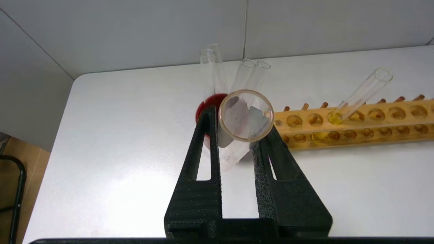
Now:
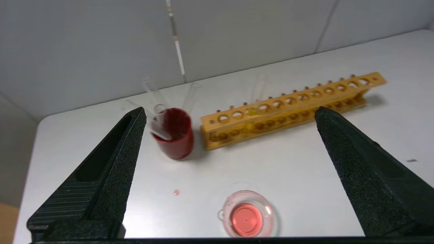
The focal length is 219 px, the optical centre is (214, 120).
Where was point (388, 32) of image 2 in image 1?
out of view
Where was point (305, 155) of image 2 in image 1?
[393, 188]
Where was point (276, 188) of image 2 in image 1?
[345, 225]
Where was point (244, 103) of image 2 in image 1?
[325, 104]
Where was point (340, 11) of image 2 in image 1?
out of view
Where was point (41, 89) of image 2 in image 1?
[77, 43]
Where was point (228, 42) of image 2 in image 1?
[314, 13]
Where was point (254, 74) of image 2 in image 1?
[335, 62]
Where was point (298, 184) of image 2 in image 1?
[377, 227]
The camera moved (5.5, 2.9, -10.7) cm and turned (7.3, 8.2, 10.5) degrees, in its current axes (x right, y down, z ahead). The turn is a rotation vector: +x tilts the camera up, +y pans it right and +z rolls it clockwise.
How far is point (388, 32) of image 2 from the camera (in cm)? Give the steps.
In image 1: out of view, so can't triangulate
Estimated depth ≈ 67.8 cm
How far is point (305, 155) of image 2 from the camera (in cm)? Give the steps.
In image 1: (393, 188)
Lens distortion: small
Without the rotation = (393, 188) rotated by (-7.3, -8.2, -10.5) degrees = (362, 182)
Parallax in x = 362 - 305 = 57 px
Pixels from centre = 362 - 214 = 148 px
Depth = (focal length · move right - pixels from centre · move ahead) / parallax = (219 · 5.5 - 148 · (-10.7)) / 57 = (1204.5 - (-1583.6)) / 57 = 2788.1 / 57 = 48.9 cm
